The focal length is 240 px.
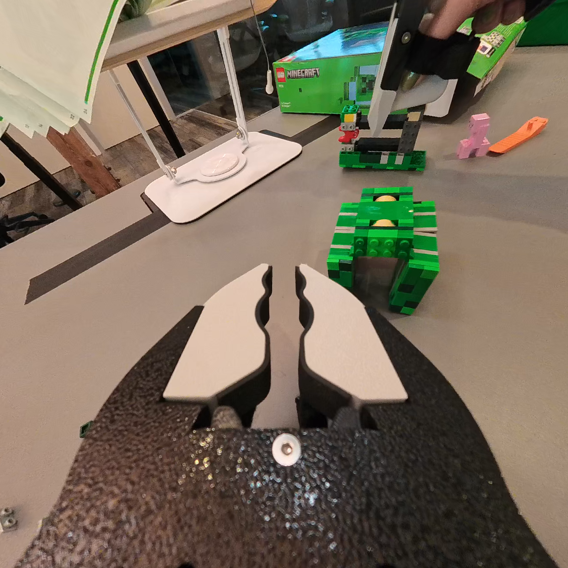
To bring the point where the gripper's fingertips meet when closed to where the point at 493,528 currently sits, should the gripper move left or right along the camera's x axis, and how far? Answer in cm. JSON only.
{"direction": "right", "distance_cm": 3.5}

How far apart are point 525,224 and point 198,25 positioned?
0.372 meters

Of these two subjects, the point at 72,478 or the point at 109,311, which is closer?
the point at 72,478

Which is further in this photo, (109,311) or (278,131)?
(278,131)

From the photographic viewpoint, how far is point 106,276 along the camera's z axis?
0.900ft

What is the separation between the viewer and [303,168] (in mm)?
332

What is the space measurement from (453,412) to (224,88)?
3.988m

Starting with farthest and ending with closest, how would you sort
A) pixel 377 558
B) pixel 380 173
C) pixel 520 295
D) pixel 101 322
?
pixel 380 173 > pixel 101 322 > pixel 520 295 > pixel 377 558

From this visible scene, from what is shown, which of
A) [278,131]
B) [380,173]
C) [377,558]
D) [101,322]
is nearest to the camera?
[377,558]

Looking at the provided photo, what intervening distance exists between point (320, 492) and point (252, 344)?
43 millimetres

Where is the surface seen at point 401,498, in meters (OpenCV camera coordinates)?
(0.021, 0.039, 0.043)

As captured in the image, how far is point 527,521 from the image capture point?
0.345 ft

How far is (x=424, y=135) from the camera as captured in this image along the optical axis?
319 millimetres

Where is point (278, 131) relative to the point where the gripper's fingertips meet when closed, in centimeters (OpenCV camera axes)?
(-1.0, -26.7, 28.6)

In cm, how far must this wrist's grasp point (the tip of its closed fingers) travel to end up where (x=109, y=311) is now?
20.3

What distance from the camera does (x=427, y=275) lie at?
0.455 ft

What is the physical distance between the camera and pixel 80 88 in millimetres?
188

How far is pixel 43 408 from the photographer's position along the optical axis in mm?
188

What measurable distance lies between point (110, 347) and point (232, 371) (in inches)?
7.89

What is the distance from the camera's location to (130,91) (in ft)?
8.934

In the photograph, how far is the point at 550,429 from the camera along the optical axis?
122mm

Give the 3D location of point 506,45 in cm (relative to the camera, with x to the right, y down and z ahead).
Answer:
(29.4, -31.6, 31.5)

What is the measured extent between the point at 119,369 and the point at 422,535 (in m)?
0.224

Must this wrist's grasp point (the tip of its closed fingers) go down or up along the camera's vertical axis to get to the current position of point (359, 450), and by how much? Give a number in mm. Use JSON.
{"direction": "down", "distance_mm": 44}

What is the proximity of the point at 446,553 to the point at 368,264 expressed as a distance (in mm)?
188

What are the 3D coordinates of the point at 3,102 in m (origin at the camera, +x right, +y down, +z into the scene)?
(-0.235, -0.152, 0.200)
